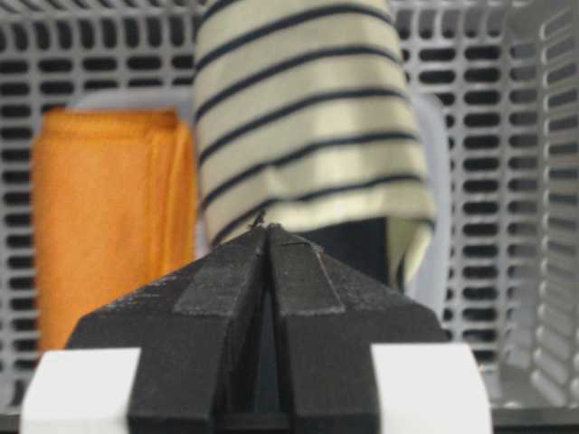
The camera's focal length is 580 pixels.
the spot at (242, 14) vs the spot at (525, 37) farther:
spot at (525, 37)
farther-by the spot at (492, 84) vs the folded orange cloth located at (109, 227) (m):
0.11
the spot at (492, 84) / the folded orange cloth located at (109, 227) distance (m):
0.27
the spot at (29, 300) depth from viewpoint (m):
0.43
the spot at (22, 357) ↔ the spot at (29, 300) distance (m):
0.04
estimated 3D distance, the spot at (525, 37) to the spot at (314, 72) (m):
0.20
